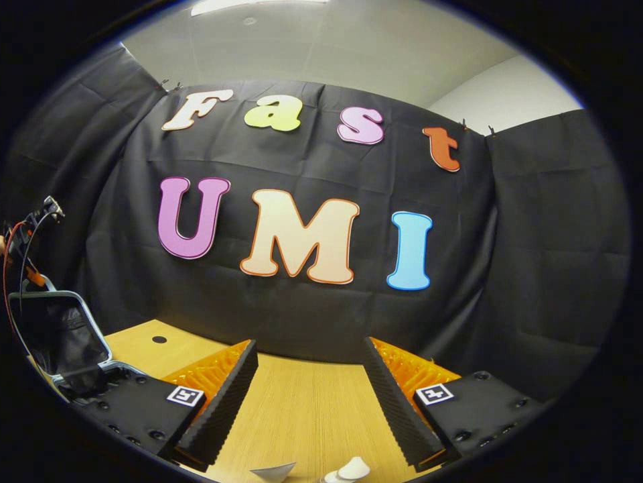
Input: Quick check: how far is the surface at (155, 182) from the surface at (405, 358)?
A) 168 cm
B) 291 cm
C) 97 cm
Output: C
Input: Quick check: how far is the surface at (384, 236) from the surface at (412, 133)?
A) 123 cm
B) 62 cm
Output: B
Input: Quick check: how far is the surface at (415, 204) from the surface at (199, 316)?
A) 33 cm
B) 56 cm
C) 160 cm
D) 95 cm
Output: D
Input: Does the surface at (415, 204) fall at a range of less than 32 cm from the camera?
A) Yes
B) No
Output: B
Input: Find the distance between the surface at (199, 316) and the camera.
A) 29 cm
B) 138 cm
C) 64 cm
Output: C
Input: For this image, determine the depth of the surface at (412, 133).
A) 85 cm
B) 127 cm
C) 191 cm
Output: A
Input: Range to the surface at (155, 182)?
A) 64 cm
B) 113 cm
C) 199 cm
D) 37 cm
Output: A
